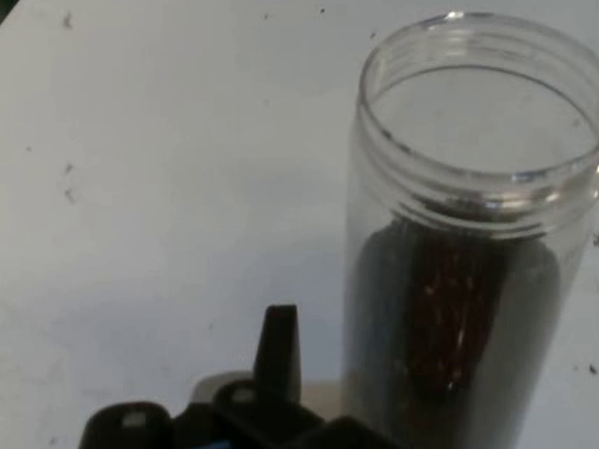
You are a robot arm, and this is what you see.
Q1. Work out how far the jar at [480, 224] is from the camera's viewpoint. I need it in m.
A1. Estimated at 0.193 m.

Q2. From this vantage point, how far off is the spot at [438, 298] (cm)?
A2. Around 21.5 cm.

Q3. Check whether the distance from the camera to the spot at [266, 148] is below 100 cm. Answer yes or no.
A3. yes

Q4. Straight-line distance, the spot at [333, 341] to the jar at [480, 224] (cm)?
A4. It's about 18.7 cm.

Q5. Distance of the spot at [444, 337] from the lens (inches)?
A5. Maybe 8.9 in.

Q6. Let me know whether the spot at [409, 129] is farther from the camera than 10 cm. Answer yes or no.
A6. yes

